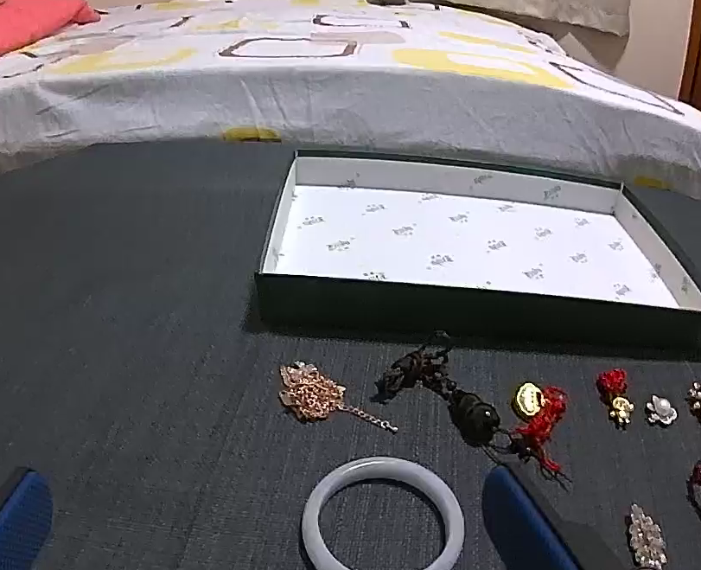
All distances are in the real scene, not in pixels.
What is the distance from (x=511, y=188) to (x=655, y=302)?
17.5cm

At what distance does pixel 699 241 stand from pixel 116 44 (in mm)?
1058

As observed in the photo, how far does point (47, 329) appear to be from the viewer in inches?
11.72

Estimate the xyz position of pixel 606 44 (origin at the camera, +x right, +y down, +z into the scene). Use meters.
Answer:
(1.083, -0.987, 1.839)

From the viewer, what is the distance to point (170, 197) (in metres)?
0.47

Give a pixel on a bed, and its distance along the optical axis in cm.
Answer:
(261, 88), 65.6 cm

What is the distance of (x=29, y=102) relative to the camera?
0.65 m

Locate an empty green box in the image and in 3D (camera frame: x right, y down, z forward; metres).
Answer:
[477,317], at (0.076, 0.019, 0.309)

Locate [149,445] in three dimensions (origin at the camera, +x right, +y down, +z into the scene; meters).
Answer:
(-0.096, 0.077, 0.234)

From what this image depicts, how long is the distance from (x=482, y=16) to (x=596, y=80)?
1.07 m

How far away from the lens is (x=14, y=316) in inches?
12.09

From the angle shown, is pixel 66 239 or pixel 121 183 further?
pixel 121 183

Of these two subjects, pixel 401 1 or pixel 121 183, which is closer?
pixel 121 183

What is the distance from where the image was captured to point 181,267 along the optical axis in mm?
366

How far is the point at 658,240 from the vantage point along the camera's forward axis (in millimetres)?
407

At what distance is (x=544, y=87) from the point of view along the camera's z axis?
641 millimetres

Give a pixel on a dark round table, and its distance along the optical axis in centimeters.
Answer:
(88, 348), 28.8 centimeters

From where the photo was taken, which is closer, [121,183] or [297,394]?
[297,394]

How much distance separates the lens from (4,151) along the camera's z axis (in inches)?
26.40

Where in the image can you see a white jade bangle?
(382, 529)

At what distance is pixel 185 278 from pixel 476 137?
1.506 ft
